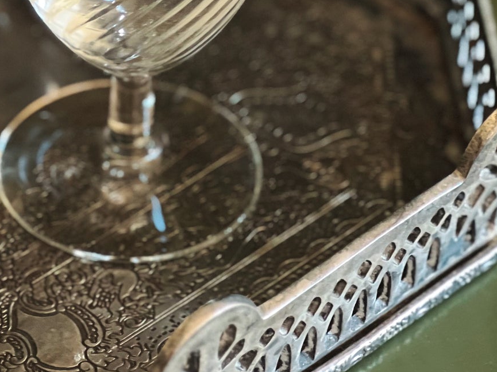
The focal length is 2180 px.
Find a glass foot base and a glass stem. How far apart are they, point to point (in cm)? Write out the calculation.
Glass foot base: at (126, 188), depth: about 57.8 cm
Glass stem: at (131, 114), depth: about 57.8 cm
Offset in the image plane: about 2.0 cm
Depth offset = 57.8 - 57.8 = 0.0 cm
Total distance = sqrt(offset in the image plane^2 + depth offset^2) = sqrt(2.0^2 + 0.0^2) = 2.0 cm
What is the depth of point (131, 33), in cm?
52.0
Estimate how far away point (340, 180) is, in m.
0.58
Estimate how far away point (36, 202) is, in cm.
57.3
